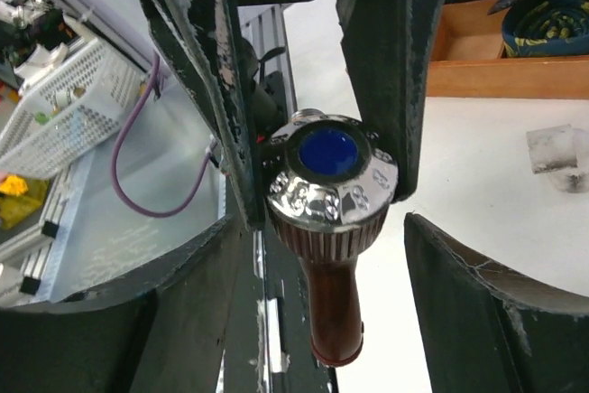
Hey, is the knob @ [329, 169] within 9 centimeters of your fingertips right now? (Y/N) Y
